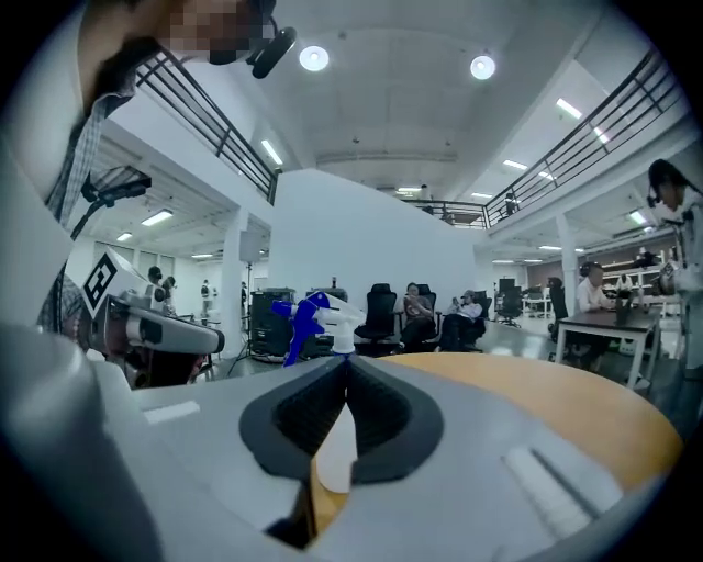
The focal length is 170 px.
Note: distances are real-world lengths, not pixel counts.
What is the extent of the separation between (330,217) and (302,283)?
116.2 cm

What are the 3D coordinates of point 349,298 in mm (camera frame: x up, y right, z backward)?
(-314, -33, -2488)

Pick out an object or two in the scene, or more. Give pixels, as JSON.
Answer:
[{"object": "bottle", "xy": [313, 316]}]

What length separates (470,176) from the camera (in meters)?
3.956

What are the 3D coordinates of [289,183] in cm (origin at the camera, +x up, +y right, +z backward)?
(174.8, -116.8, -275.3)

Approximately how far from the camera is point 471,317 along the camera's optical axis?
1927 millimetres

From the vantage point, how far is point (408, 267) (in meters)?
2.505

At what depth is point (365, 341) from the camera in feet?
7.656

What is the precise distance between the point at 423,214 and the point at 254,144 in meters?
4.972

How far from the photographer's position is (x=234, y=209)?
203.8 cm

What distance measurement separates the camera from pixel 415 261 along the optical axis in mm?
2508

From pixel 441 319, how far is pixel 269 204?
3.390 m

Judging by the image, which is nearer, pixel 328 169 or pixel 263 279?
pixel 263 279

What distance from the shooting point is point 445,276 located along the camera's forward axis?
2.459m

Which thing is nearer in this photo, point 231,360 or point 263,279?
point 231,360

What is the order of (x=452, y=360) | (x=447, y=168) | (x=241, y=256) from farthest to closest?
(x=447, y=168)
(x=241, y=256)
(x=452, y=360)

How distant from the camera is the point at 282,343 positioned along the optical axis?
6.243 feet

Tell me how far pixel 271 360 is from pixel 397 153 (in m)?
6.125
